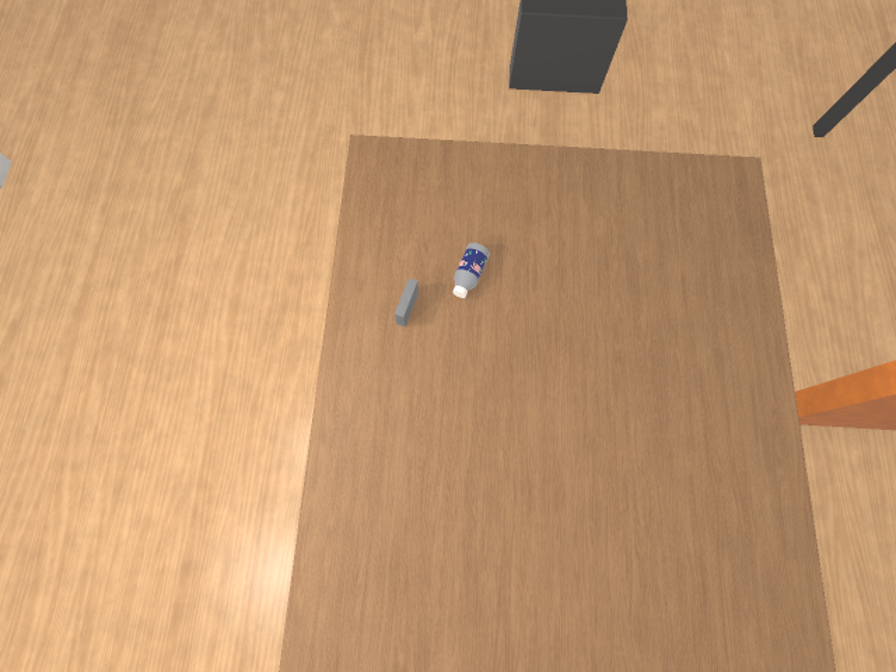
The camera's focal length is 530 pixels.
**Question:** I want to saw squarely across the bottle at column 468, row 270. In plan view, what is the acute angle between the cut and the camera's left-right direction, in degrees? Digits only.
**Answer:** 20

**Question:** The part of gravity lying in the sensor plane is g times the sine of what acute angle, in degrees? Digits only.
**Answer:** 18

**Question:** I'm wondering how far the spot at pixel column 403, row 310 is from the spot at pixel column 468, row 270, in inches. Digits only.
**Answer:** 6.5

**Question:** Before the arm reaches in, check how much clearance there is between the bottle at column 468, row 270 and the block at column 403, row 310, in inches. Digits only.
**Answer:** 2.9

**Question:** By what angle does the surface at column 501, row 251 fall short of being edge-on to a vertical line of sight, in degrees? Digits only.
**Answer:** 90

